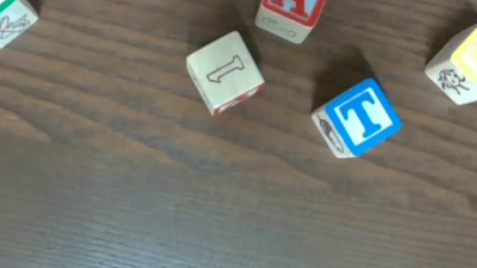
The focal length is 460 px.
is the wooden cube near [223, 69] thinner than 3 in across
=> yes
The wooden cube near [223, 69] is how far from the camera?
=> approx. 8.9 in
